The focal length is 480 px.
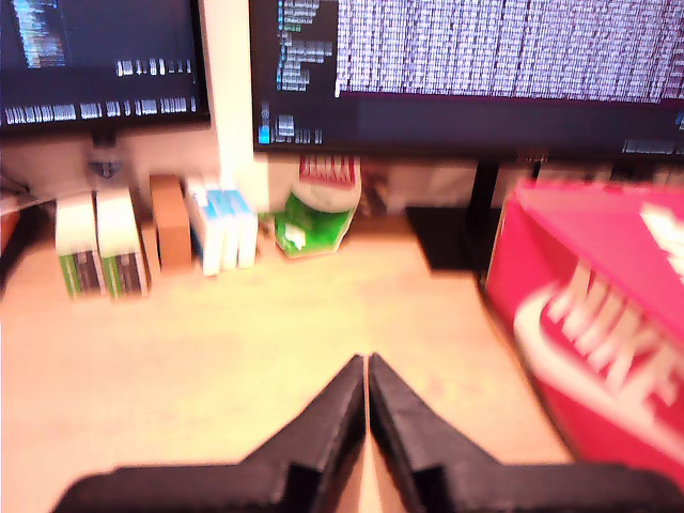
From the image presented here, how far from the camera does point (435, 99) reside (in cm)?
45.6

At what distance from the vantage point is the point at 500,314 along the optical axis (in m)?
0.427

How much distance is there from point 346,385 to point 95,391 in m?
0.290

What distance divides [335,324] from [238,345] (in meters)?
0.083

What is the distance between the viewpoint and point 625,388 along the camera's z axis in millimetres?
276

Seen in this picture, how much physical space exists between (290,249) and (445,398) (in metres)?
0.243

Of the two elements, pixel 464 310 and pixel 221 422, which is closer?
pixel 221 422

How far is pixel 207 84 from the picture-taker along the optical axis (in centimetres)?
49.4

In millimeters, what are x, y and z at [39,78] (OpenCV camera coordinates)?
(-261, -156, 402)

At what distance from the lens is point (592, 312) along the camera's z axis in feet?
1.004

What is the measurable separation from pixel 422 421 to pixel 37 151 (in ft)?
1.811

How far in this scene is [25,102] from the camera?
40.3cm

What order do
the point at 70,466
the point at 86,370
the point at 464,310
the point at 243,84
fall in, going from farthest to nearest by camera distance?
the point at 243,84, the point at 464,310, the point at 86,370, the point at 70,466

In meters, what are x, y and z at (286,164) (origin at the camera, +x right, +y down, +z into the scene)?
(-0.080, -0.122, 0.573)

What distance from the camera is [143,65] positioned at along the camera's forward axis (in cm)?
44.6

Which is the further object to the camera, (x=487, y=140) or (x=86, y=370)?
(x=487, y=140)

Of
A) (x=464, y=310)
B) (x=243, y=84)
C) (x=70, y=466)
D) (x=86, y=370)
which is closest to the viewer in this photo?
(x=70, y=466)

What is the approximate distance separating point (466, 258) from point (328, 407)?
44.9cm

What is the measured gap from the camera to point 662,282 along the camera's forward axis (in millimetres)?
288

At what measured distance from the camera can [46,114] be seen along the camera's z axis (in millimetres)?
416

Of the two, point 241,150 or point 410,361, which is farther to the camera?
point 241,150

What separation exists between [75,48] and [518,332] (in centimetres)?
43.7

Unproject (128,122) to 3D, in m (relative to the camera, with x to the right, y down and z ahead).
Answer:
(-0.212, -0.136, 0.457)
